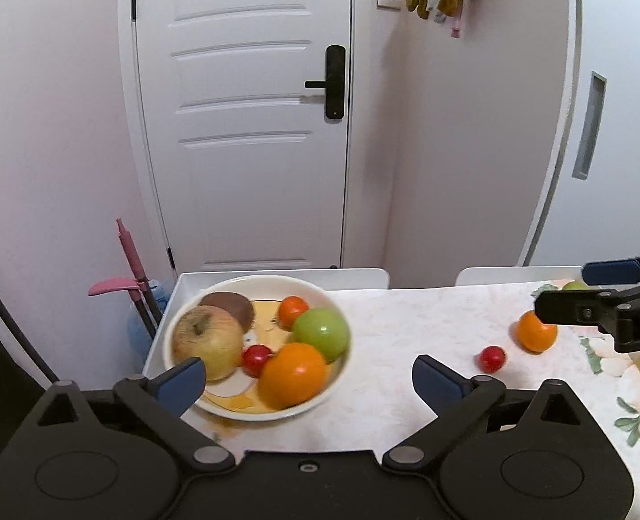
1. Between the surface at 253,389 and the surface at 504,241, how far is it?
544mm.
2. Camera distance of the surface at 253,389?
304mm.
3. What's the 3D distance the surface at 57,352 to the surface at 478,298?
929mm.
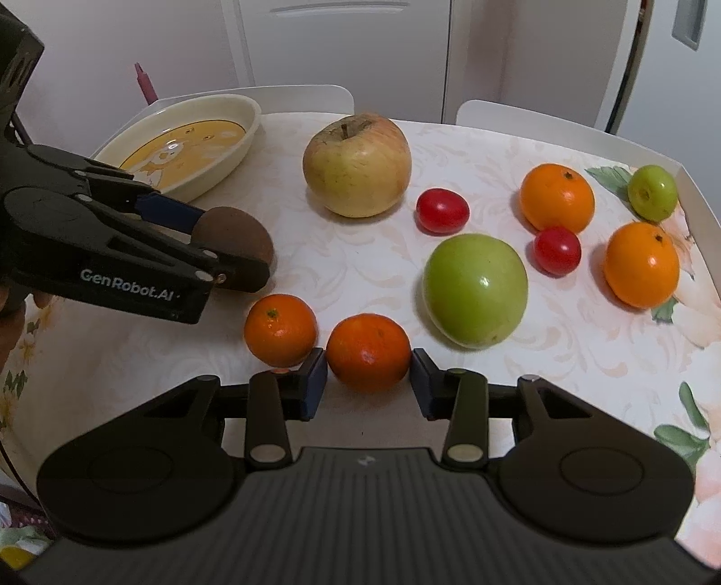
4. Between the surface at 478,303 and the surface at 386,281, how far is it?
70mm.
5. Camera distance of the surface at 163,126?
325mm.
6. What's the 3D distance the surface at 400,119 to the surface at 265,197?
1107mm.
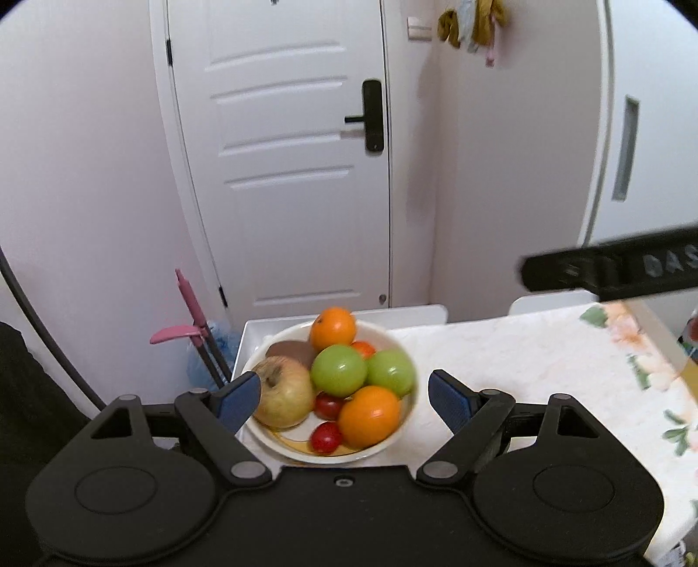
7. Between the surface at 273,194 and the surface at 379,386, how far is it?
1049mm.
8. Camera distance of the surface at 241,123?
1009mm.
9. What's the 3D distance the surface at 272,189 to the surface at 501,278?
866mm.
